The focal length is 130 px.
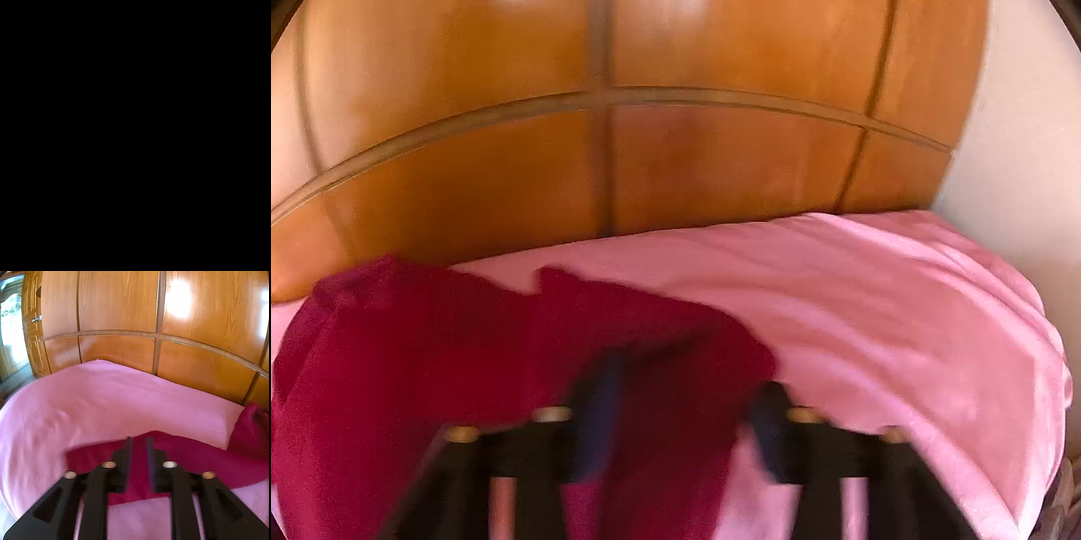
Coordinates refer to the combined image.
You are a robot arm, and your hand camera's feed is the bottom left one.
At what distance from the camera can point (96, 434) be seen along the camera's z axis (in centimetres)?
24.7

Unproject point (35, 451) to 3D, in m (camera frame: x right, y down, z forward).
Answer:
(-0.212, 0.094, 0.200)

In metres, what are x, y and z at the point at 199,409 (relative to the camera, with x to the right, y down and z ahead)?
(0.180, 0.010, 0.320)

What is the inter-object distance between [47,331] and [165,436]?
0.937 metres

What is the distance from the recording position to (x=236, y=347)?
0.942 feet

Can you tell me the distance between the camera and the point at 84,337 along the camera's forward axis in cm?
53.0

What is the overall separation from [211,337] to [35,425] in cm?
56.4

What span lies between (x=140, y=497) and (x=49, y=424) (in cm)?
25.0

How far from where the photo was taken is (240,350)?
283 millimetres

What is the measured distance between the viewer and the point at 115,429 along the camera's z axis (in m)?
0.260

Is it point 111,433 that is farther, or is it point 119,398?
point 119,398

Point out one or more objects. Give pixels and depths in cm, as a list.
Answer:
- plain light pink sheet (82, 403): 31.4 cm
- deep crimson garment (201, 457): 18.3 cm

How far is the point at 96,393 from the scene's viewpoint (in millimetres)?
351

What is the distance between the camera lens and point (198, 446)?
7.86 inches

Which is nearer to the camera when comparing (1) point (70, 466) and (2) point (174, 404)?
(1) point (70, 466)

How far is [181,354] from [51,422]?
1.471 feet

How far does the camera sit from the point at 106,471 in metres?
0.068

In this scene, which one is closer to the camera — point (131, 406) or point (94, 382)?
point (131, 406)
